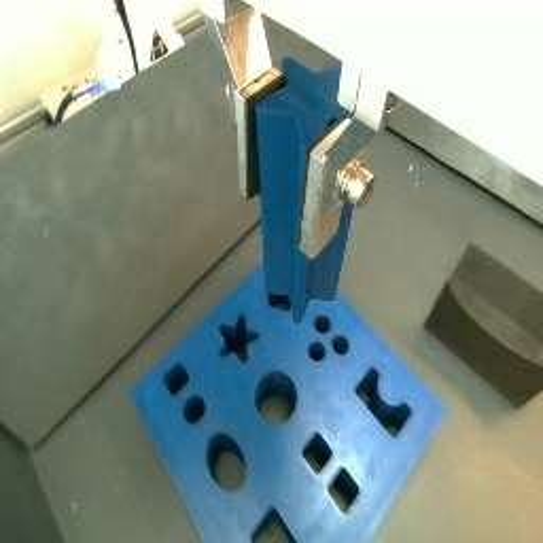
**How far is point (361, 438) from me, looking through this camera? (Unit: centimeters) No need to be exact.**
I'd estimate 32 centimeters.

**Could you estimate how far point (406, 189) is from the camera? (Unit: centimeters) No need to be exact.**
Around 54 centimeters.

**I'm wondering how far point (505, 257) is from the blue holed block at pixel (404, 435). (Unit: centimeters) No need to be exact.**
About 30 centimeters, straight-line.

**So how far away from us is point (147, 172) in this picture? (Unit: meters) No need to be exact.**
0.42 meters, roughly.

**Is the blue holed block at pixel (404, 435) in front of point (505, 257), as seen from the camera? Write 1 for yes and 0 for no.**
1

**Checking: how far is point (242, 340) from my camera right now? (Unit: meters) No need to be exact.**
That's 0.40 meters.

